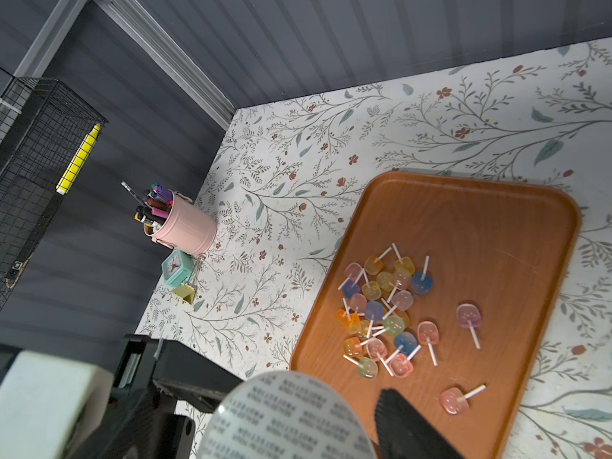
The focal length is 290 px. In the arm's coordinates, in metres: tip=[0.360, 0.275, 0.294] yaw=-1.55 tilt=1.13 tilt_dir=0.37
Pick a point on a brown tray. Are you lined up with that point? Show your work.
Brown tray: pixel (494, 232)
Going straight down, the gripper lands at: (269, 407)
Offset right in the picture ≈ 0.106 m
Offset up in the picture ≈ 0.165 m
Picture right, in the arm's axes = (cos(yaw), sin(yaw)) = (cos(-1.55), sin(-1.55)) = (0.021, -1.000)
Picture up, in the arm's axes = (-sin(yaw), cos(yaw)) = (1.000, 0.021)
Move = offset right × picture right + offset up × picture up = 0.106 × (0.021, -1.000) + 0.165 × (1.000, 0.021) = (0.167, -0.103) m
Target = tip + move = (0.360, 0.275) + (0.167, -0.103) = (0.527, 0.172) m
Length of the move = √(0.167² + (-0.103)²) = 0.196 m
Lined up (within 0.02 m)? 0.196 ≥ 0.02, so no
